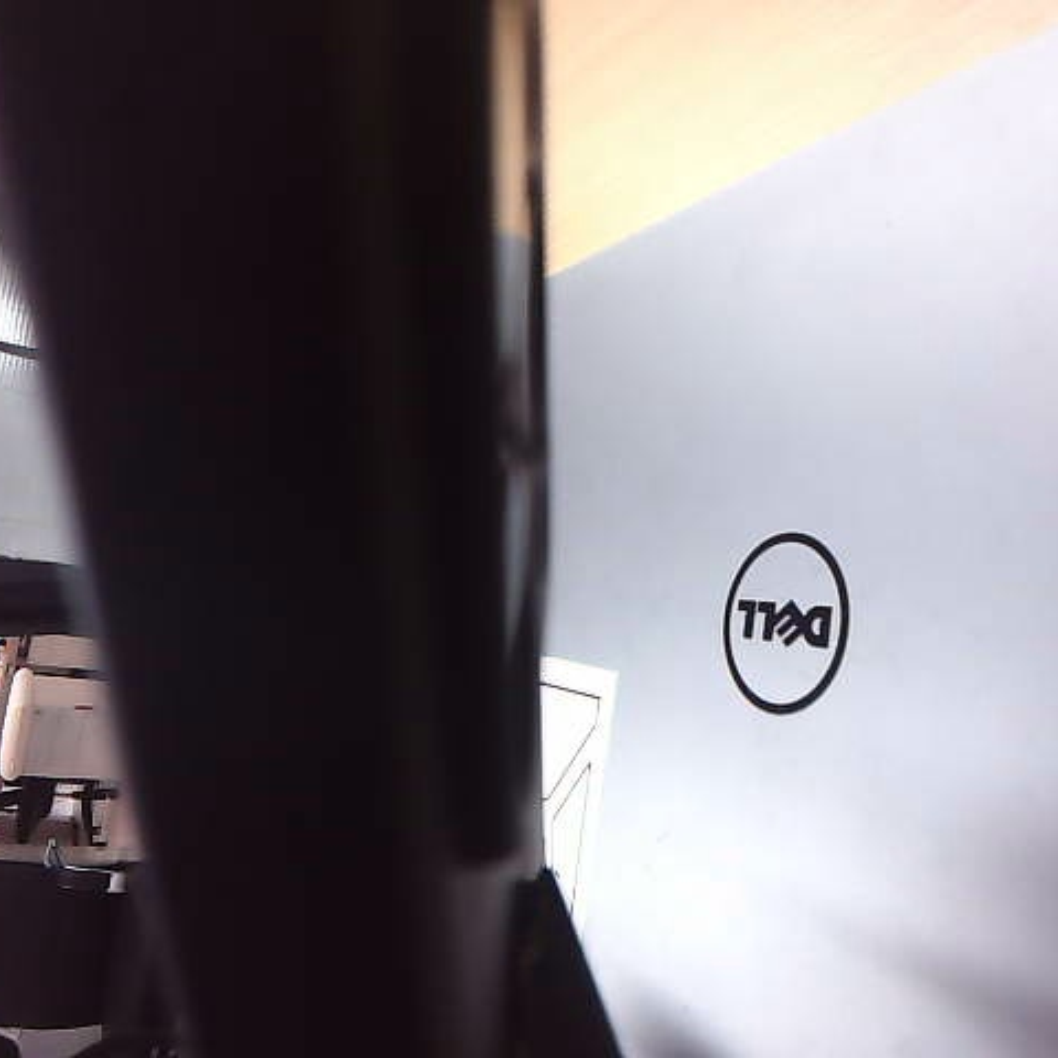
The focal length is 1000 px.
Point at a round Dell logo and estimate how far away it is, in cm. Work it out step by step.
Location: (785, 605)
Edges: (785, 534), (785, 713)
Size in the image = 713 - 534 = 179 px
Real size: about 3.9 cm
Distance from the camera = focal length * real size / size in the image = 1000 * 3.9 / 179 = 21.8 cm
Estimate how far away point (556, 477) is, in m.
0.326
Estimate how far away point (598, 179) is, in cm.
38.5
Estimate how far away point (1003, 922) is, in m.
0.165
